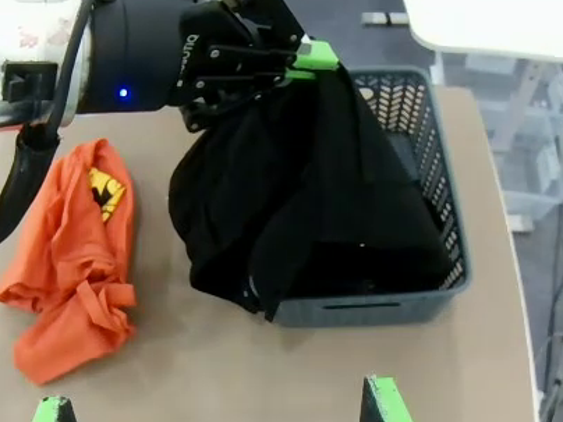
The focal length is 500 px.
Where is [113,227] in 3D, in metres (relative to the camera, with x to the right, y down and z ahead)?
(-0.223, 0.020, 0.649)

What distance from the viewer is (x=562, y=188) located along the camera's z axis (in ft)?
5.162

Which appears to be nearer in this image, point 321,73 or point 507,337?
point 321,73

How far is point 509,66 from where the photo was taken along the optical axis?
1.895 m

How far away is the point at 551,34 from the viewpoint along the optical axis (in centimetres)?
84.1

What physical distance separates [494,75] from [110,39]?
2.000 meters

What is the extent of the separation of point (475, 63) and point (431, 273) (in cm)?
166.7

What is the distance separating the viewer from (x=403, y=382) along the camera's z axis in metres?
0.557

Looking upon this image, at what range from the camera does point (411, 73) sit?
0.622 m

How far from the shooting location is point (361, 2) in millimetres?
2234

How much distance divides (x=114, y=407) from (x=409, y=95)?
0.553 meters

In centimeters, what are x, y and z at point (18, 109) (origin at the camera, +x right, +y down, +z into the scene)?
(-12.3, -5.1, 21.6)

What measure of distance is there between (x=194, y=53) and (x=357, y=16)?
2106 millimetres

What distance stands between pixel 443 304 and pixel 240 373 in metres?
0.250

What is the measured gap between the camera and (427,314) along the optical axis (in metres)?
0.557

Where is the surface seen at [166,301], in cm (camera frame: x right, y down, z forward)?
(-14.7, 11.5, 62.9)

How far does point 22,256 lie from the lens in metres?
0.602

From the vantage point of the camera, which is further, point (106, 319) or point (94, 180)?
point (94, 180)

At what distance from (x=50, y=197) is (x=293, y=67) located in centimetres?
46.3

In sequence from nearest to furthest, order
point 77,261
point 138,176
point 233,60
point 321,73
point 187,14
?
point 187,14 < point 233,60 < point 321,73 < point 77,261 < point 138,176

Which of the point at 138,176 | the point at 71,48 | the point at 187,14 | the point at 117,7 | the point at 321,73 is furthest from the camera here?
the point at 138,176

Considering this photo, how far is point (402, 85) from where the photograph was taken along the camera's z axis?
642mm

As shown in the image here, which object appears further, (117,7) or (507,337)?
(507,337)
